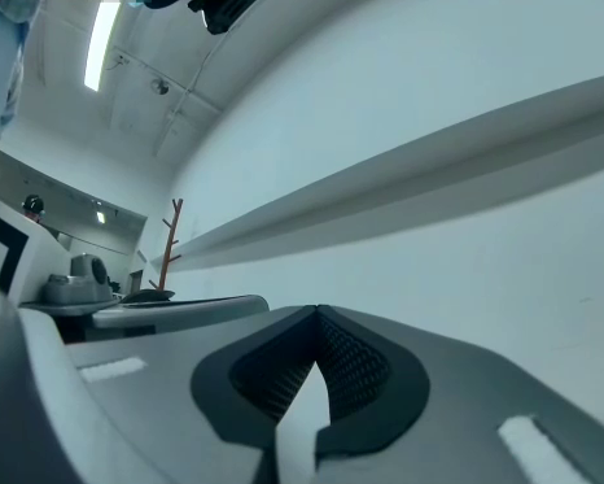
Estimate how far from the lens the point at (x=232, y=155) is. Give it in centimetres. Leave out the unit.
111.2
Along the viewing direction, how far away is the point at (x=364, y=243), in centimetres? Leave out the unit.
56.0
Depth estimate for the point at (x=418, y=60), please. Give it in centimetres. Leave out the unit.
36.7
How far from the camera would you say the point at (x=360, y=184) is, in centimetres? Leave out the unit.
54.1
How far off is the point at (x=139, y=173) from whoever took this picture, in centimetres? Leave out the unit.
264.4
